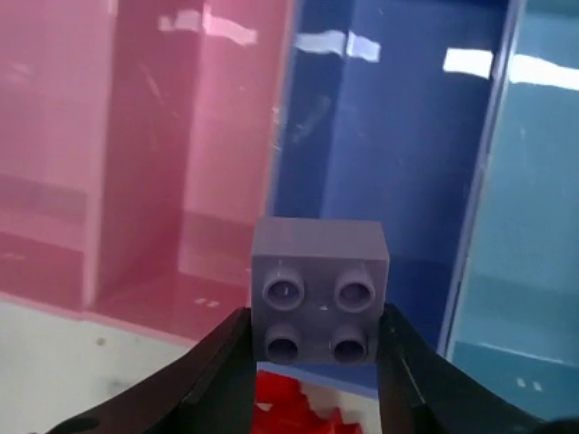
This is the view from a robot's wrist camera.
Estimate the real-world distance between the surface at (186, 313) and the surface at (558, 78).
19.1 cm
In terms of distance to the camera, which is greater: the surface at (216, 406) or the surface at (186, 313)?
the surface at (186, 313)
Quick one: depth of the surface at (260, 300)?
13.4 cm
From the camera, how far is the surface at (56, 402)?
34.4 cm
distance camera the surface at (70, 91)
30.9 cm
